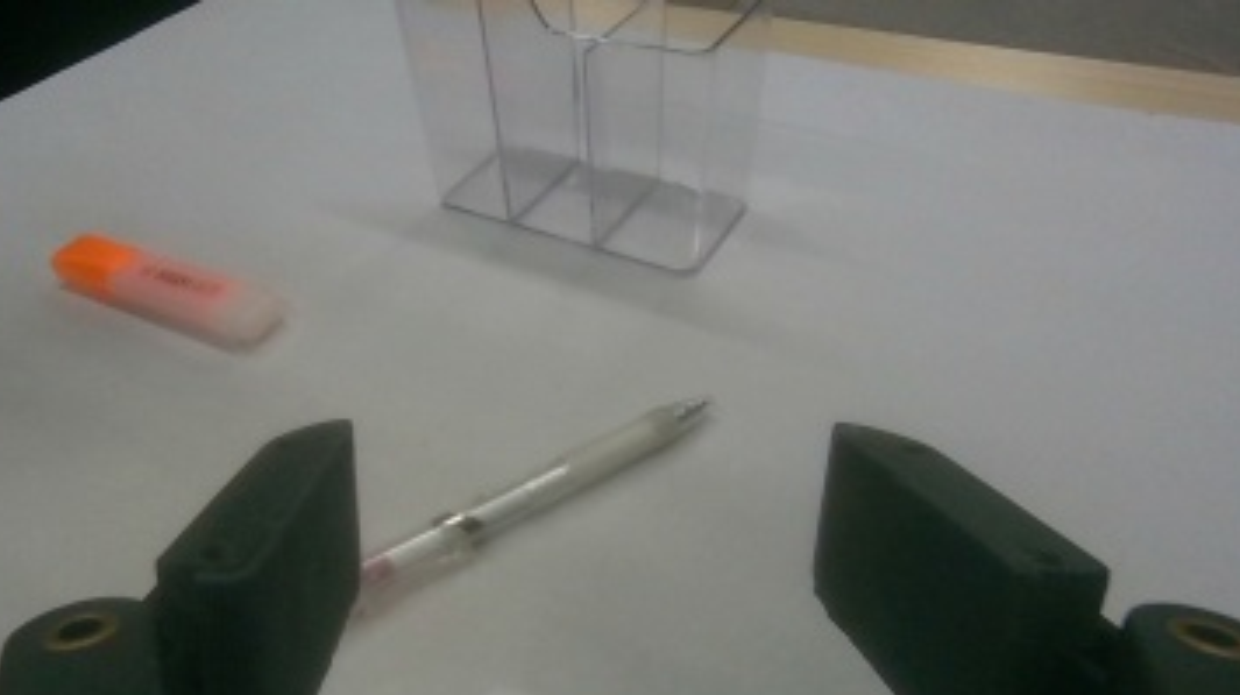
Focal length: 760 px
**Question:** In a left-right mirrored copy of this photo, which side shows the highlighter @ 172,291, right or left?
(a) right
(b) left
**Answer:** a

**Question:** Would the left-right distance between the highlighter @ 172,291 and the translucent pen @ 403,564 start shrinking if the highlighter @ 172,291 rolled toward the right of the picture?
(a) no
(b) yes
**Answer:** b

